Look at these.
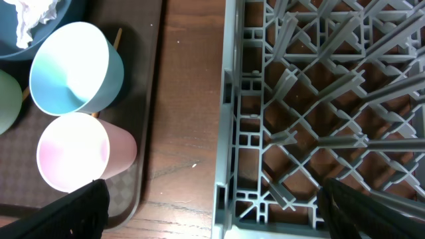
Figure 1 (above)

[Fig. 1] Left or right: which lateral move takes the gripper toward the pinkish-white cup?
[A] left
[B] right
[A] left
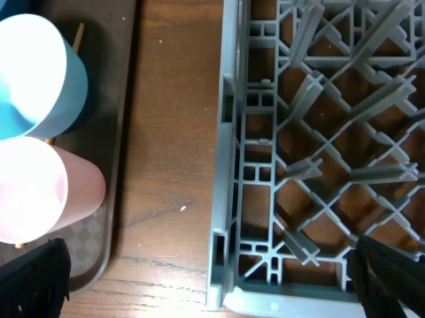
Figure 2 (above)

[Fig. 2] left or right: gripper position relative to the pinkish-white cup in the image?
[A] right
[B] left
[A] right
